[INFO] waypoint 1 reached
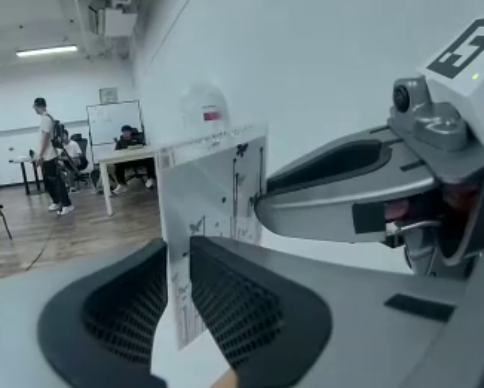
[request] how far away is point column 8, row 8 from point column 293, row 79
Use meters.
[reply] ~4.12 metres
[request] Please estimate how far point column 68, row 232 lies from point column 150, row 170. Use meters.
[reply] ~1.85 metres
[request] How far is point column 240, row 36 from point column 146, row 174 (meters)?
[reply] ~3.06 metres
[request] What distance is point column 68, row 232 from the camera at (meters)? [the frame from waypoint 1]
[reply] ~2.04 metres
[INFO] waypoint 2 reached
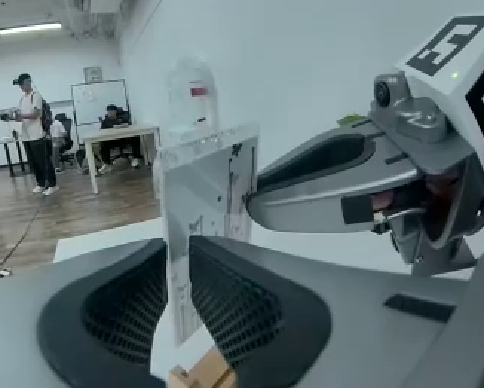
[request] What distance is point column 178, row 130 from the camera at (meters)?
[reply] ~1.41 metres
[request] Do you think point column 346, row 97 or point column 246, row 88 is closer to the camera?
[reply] point column 346, row 97
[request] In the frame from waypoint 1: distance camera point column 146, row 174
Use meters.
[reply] ~3.62 metres
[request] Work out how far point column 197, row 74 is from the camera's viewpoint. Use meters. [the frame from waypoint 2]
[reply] ~1.32 metres
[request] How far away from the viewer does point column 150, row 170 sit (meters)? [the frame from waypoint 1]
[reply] ~3.63 metres
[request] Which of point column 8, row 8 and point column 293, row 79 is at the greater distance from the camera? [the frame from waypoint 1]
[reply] point column 8, row 8
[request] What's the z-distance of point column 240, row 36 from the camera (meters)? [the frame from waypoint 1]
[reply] ~1.11 metres
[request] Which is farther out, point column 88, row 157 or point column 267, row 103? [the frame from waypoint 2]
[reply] point column 88, row 157
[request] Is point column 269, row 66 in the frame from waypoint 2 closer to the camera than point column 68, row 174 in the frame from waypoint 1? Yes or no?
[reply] yes
